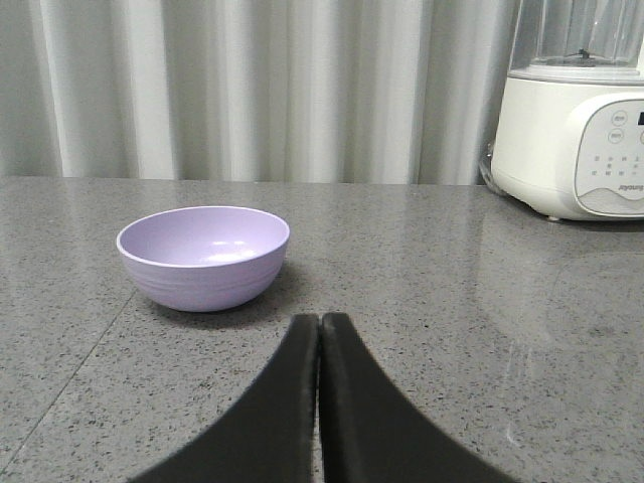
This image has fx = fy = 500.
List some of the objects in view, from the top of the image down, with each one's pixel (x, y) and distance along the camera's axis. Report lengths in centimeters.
- white blender: [569, 144], 55.9 cm
- purple plastic bowl: [199, 259], 44.8 cm

